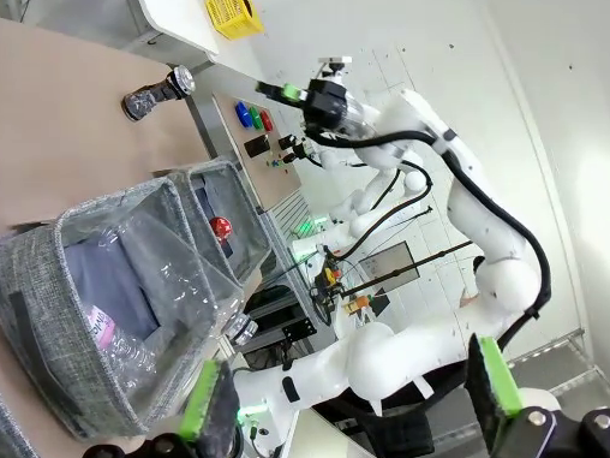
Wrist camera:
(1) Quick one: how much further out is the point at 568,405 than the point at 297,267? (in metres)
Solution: about 0.98 meters
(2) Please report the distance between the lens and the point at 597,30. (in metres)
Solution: about 1.75 meters
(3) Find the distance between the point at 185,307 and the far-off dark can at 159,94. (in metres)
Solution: about 0.38 meters
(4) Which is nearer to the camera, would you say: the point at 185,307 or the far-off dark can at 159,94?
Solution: the point at 185,307
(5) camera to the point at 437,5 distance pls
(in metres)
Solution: about 3.01 meters
